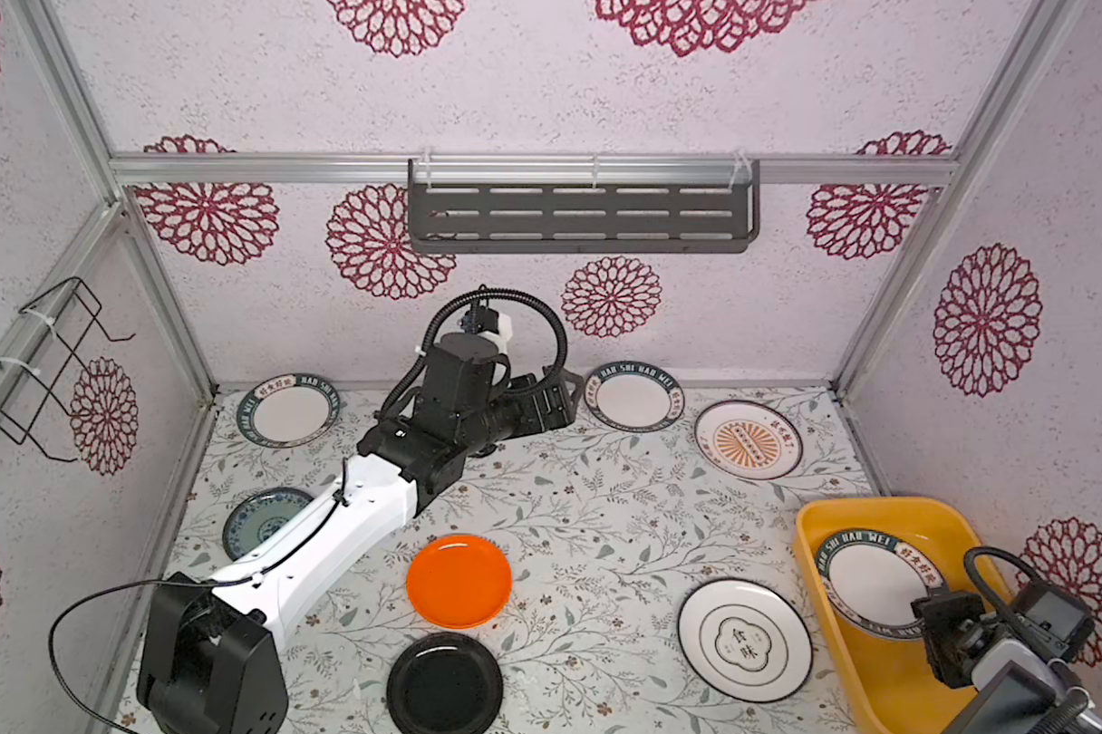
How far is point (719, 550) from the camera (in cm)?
102.8
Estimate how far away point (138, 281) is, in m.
1.067
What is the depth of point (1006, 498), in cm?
91.3
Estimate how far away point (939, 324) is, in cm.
104.1
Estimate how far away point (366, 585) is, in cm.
98.8
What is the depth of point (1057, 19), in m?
0.801
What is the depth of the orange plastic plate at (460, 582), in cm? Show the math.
True span ≈ 14.8 cm
Endpoints: (425, 546), (496, 617)
Apparent span = √((496 - 425)² + (617 - 546)²) = 100 px
Focal length ≈ 670 px
Distance = focal length · true span / apparent span = 670 · 14.8 / 100 = 99.2 cm
